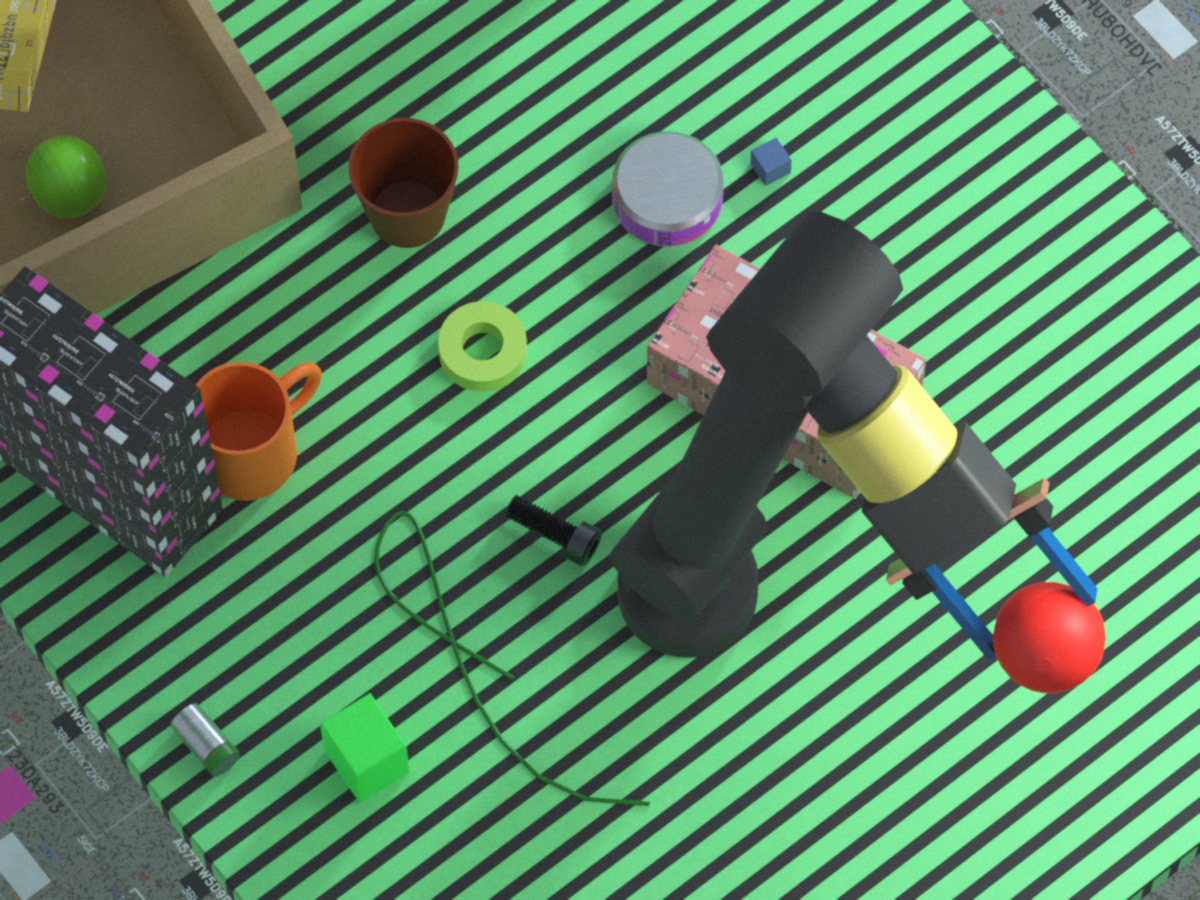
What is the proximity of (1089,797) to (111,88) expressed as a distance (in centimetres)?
94.0

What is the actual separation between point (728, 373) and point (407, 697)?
55.7 centimetres

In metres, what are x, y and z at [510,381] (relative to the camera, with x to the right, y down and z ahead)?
(-0.068, -0.052, 3.917)

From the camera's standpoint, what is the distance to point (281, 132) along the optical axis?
12.699ft

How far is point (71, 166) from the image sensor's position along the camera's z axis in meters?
3.92

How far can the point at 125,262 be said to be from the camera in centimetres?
389.6

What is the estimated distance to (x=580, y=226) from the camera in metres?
3.97

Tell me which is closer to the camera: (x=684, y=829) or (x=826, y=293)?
(x=826, y=293)

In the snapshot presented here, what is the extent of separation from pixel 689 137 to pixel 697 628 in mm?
405

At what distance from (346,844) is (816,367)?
72.3cm

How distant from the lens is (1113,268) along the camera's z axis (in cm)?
395.4

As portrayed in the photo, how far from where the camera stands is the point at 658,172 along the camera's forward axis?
395.0 cm

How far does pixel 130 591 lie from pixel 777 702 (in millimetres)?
488

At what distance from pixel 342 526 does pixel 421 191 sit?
283 millimetres

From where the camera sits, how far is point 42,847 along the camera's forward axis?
4.70m

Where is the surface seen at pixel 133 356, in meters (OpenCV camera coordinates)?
(-0.332, -0.067, 3.685)

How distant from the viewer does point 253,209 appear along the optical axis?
393.5 centimetres

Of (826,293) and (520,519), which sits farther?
(520,519)

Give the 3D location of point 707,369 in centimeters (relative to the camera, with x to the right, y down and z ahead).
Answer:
(8.0, -6.0, 384.6)

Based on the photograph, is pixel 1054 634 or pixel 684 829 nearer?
pixel 1054 634

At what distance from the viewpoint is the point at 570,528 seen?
12.616 feet
